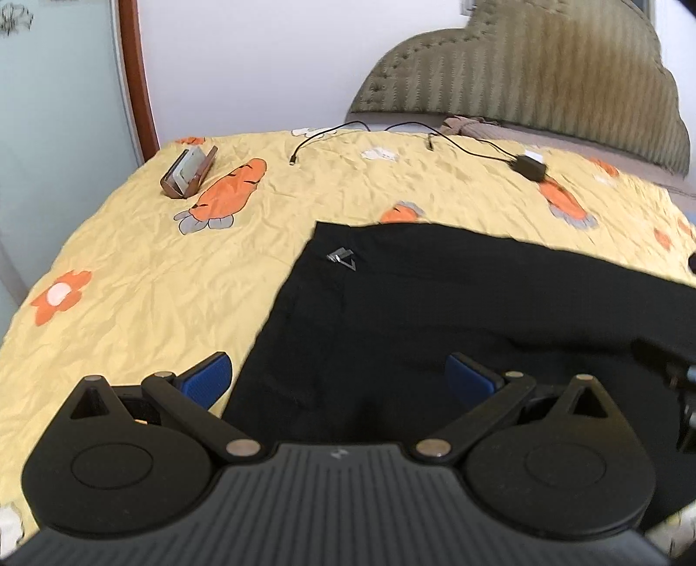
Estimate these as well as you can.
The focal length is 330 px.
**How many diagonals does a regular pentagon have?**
A regular pentagon has five diagonals.

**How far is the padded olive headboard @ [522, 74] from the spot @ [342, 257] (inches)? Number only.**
42.5

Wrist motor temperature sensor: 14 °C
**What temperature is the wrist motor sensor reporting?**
The wrist motor sensor is reporting 14 °C.

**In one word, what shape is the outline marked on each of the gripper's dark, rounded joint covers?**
Oval

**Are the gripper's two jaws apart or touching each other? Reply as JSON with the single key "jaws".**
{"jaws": "apart"}

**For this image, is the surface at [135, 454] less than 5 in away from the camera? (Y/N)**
Y

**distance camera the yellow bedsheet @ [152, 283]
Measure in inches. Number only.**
12.5

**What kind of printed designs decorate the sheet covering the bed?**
The sheet is printed with orange flowers and cartoon-like orange figures.

